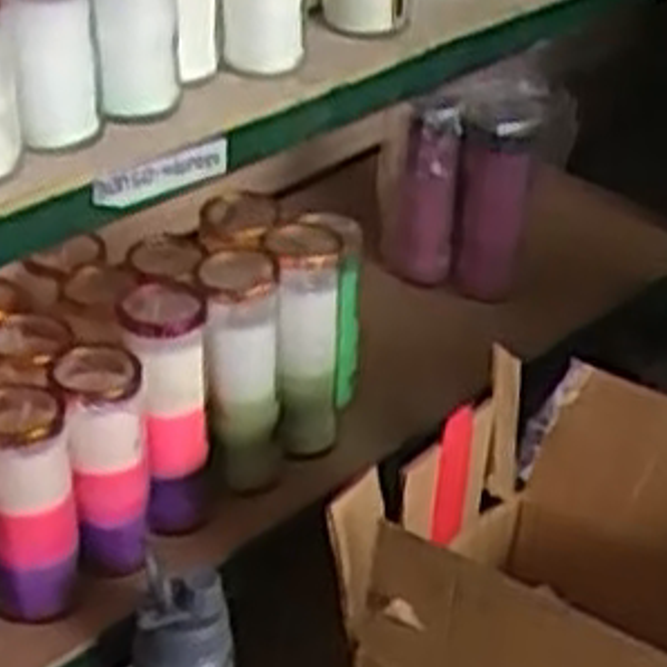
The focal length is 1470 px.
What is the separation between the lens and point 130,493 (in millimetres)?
1254

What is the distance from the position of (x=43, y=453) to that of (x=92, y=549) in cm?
10.9

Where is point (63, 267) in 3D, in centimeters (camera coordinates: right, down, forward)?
(-24.6, -5.9, 137.9)

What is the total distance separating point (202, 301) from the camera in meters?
1.252

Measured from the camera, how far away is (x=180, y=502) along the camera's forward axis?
1.300 metres

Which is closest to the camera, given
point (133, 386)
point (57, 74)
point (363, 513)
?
point (57, 74)

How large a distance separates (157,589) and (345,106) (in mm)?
397

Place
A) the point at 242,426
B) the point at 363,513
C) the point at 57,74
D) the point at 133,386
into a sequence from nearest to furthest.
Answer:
1. the point at 57,74
2. the point at 363,513
3. the point at 133,386
4. the point at 242,426

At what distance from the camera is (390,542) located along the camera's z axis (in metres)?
1.077

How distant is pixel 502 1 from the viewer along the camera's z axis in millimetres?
1356

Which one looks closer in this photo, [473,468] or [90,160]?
[90,160]

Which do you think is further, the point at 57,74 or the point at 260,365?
the point at 260,365

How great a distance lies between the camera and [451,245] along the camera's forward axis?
168.7cm

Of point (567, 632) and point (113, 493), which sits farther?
point (113, 493)

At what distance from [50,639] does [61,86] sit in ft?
1.525

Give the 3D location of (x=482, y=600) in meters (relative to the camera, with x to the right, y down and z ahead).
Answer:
(0.107, 0.192, 1.039)

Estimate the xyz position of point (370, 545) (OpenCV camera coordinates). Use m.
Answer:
(0.027, 0.158, 1.093)

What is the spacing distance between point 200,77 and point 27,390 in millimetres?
280

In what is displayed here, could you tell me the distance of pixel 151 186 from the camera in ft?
3.390

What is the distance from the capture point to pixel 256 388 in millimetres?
1321

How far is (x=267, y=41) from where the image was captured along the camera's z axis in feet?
3.674

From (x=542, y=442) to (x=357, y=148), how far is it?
63.0 centimetres

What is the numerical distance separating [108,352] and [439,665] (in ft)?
1.250
